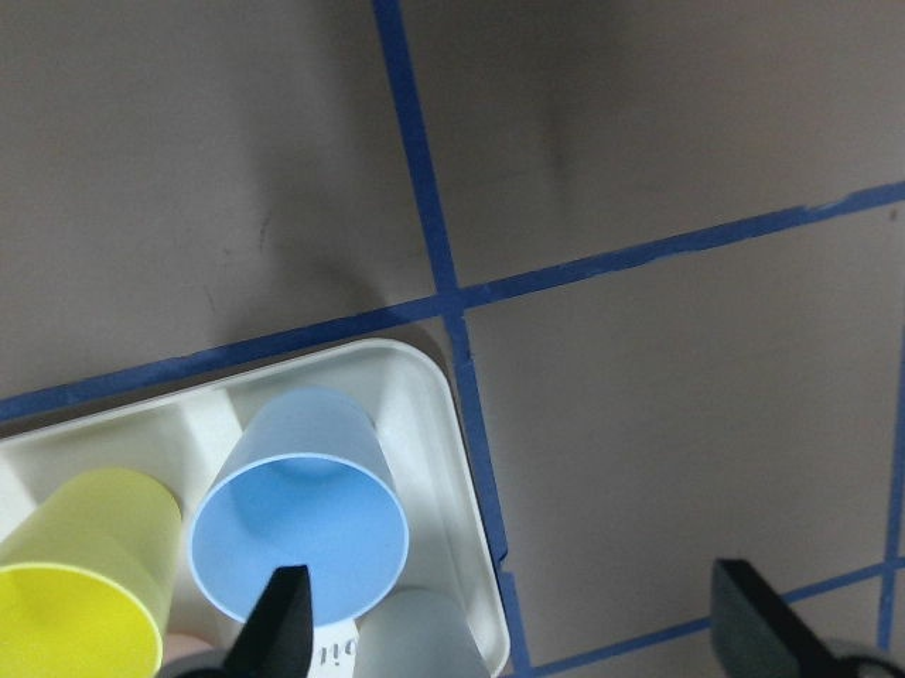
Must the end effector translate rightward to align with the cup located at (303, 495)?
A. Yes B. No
B. No

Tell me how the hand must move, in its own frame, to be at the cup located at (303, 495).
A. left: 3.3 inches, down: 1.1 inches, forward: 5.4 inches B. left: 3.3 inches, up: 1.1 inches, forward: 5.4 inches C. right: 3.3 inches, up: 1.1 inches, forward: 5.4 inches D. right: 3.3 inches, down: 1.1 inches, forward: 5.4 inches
A. left: 3.3 inches, down: 1.1 inches, forward: 5.4 inches

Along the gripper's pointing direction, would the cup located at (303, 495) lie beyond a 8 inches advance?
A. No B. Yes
A. No

